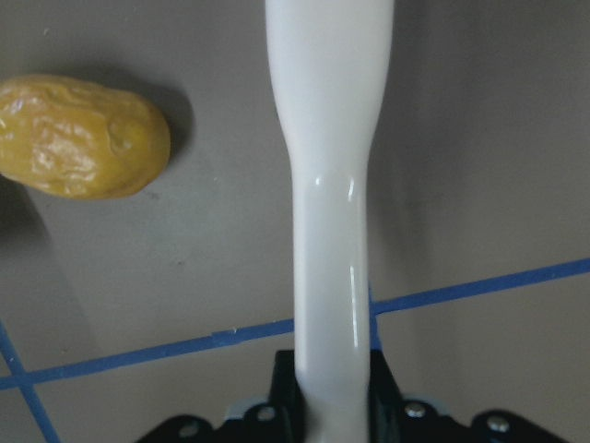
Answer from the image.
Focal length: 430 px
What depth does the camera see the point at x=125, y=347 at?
28.3 centimetres.
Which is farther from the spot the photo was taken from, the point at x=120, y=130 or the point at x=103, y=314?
The point at x=103, y=314.
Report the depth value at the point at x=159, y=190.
25.2 centimetres.
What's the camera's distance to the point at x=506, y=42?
22.9 centimetres.
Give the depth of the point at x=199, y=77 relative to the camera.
23.3 centimetres.
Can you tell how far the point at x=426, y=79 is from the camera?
23.4 centimetres.
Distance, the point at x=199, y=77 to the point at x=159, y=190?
7.0 centimetres.
